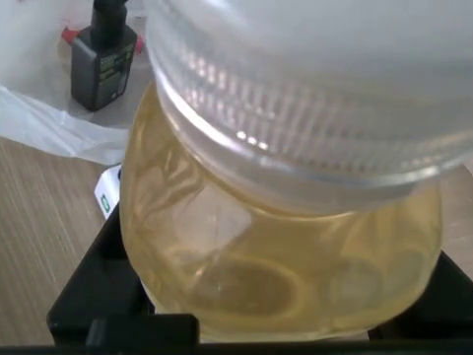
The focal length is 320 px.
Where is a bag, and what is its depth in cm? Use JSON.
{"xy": [8, 48], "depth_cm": 32.8}
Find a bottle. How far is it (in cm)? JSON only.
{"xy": [102, 45], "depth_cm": 32.4}
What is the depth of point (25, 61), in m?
0.35
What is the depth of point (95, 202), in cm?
35.1
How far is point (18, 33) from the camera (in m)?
0.33
